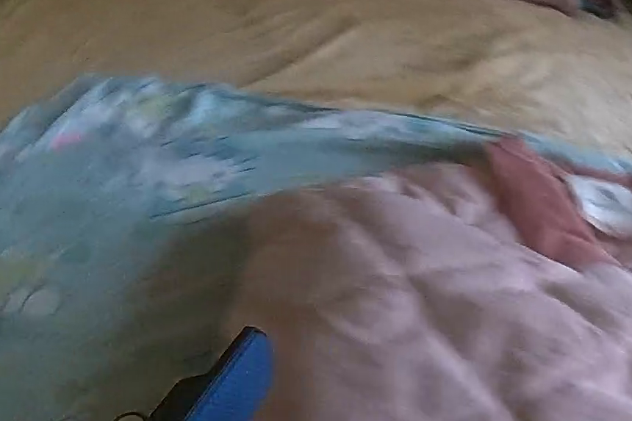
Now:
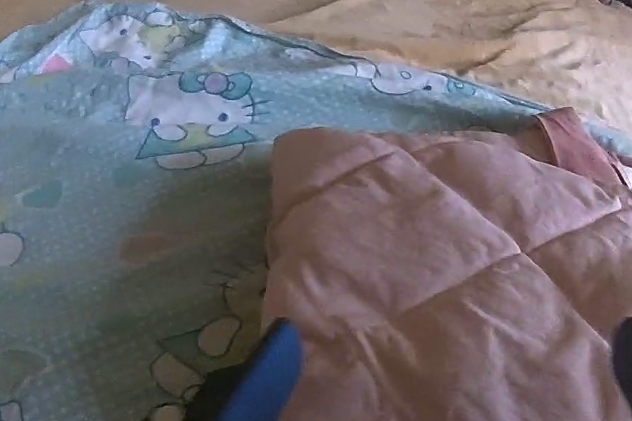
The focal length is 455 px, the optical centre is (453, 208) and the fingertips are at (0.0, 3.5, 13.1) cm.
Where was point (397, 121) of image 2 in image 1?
[365, 162]
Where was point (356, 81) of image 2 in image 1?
[327, 132]
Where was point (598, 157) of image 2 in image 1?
[543, 175]
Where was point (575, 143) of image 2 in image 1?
[521, 164]
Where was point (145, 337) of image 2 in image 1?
[170, 360]
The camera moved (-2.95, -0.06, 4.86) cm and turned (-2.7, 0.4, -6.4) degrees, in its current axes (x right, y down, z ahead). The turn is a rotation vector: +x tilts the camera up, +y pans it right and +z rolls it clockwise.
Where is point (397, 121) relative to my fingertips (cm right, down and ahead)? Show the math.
In image 1: (365, 162)
Lens distortion: small
Without the rotation = (365, 162) rotated by (2.7, -0.4, 6.4) degrees = (368, 130)
Shift in x = 368 - 397 = -29 px
Pixels from centre = 368 - 453 = -85 px
Depth = (focal length * move right - pixels from centre * move ahead) / shift = (455 * (-2.95) - (-85) * 4.86) / (-29) = (-1342.25 - (-413.1)) / (-29) = -929.15 / (-29) = 32.0 cm
Right of the camera ~ -4.1 cm
Down from the camera ~ -6.3 cm
From the fingertips = (right, down, depth) - fingertips = (-4.1, -6.3, 32.0) - (0.0, 3.5, 13.1) = (-4.1, -9.8, 18.9) cm
Is that point where the fingertips would close? no
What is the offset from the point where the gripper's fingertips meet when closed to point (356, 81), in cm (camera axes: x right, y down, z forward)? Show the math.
In image 1: (327, 132)
Lens distortion: small
Without the rotation = (327, 132) rotated by (2.7, -0.4, 6.4) degrees = (333, 96)
Shift in x = 333 - 356 = -23 px
Pixels from centre = 333 - 453 = -120 px
Depth = (focal length * move right - pixels from centre * move ahead) / shift = (455 * (-2.95) - (-120) * 4.86) / (-23) = (-1342.25 - (-583.2)) / (-23) = -759.05 / (-23) = 33.0 cm
Right of the camera ~ -7.4 cm
Down from the camera ~ -9.7 cm
From the fingertips = (right, down, depth) - fingertips = (-7.4, -9.7, 33.0) - (0.0, 3.5, 13.1) = (-7.4, -13.2, 19.9) cm
Is that point where the fingertips would close? no
